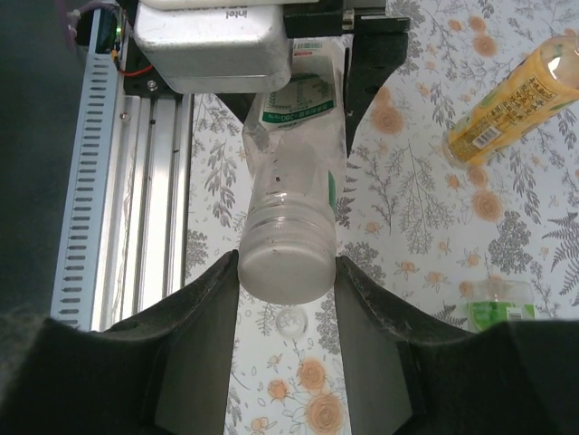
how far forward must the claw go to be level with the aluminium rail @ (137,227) 16.4 cm
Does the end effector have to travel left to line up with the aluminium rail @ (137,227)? Yes
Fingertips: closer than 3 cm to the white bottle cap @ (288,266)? Yes
